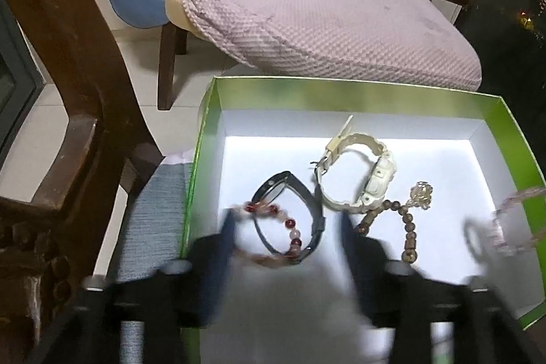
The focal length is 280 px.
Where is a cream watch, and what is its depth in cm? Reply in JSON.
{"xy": [371, 197], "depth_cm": 18.9}
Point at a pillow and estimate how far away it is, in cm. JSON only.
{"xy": [284, 10], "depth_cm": 24.2}
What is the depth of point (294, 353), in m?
0.146
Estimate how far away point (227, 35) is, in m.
0.248
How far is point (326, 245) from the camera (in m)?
0.195
